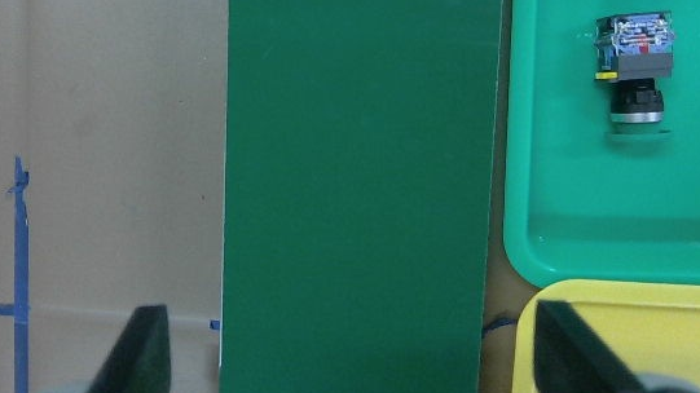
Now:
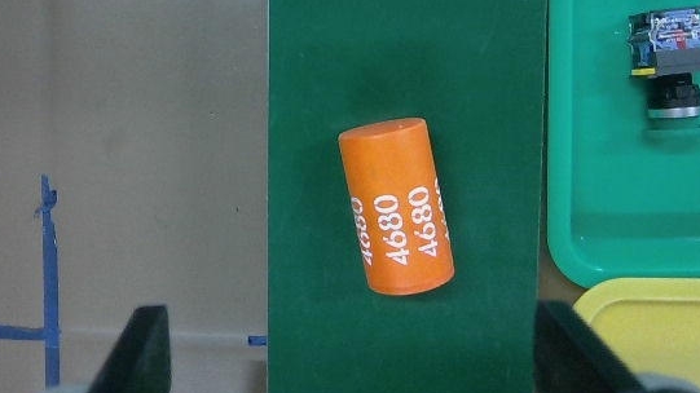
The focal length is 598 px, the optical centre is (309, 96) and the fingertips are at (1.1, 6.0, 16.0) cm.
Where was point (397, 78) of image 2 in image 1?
[353, 77]
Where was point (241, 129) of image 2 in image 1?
[209, 121]
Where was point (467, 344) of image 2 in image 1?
[415, 338]
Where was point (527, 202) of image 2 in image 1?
[476, 202]
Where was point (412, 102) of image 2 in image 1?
[366, 102]
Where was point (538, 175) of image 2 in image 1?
[488, 177]
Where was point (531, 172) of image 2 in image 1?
[481, 173]
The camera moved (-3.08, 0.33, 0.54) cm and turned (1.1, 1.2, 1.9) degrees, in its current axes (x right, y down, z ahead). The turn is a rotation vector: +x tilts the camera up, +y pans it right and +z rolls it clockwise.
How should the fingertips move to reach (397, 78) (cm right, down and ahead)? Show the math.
Match in image 1: (353, 77)
Lens distortion: small
With the camera's turn undone = (353, 77) rotated by (-1.1, -1.2, -1.9) degrees = (340, 87)
Disparity in x = 340 - 397 = -57 px
Pixels from centre = 340 - 309 = 31 px
Depth = (focal length * move right - pixels from centre * move ahead) / disparity = (598 * (-3.08) - 31 * 0.54) / (-57) = (-1841.84 - 16.74) / (-57) = -1858.58 / (-57) = 32.6 cm
Right of the camera = (x - centre x) * depth / focal length = (397 - 309) * 32.6 / 598 = 4.8 cm
Down from the camera = (y - centre y) * depth / focal length = (78 - 96) * 32.6 / 598 = -1.0 cm
Offset = (right, down, depth) - fingertips = (4.8, -1.0, 32.6) - (1.1, 6.0, 16.0) = (3.7, -7.0, 16.6) cm
Between the fingers? no
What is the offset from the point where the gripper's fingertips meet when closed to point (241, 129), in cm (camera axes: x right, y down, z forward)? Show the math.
Match in image 1: (209, 121)
Lens distortion: small
With the camera's turn undone = (209, 121) rotated by (-1.1, -1.2, -1.9) degrees = (197, 136)
Disparity in x = 197 - 241 = -44 px
Pixels from centre = 197 - 309 = -112 px
Depth = (focal length * move right - pixels from centre * move ahead) / disparity = (598 * (-3.08) - (-112) * 0.54) / (-44) = (-1841.84 - (-60.48)) / (-44) = -1781.36 / (-44) = 40.5 cm
Right of the camera = (x - centre x) * depth / focal length = (241 - 309) * 40.5 / 598 = -4.6 cm
Down from the camera = (y - centre y) * depth / focal length = (129 - 96) * 40.5 / 598 = 2.2 cm
Offset = (right, down, depth) - fingertips = (-4.6, 2.2, 40.5) - (1.1, 6.0, 16.0) = (-5.7, -3.8, 24.5) cm
Between the fingers? no
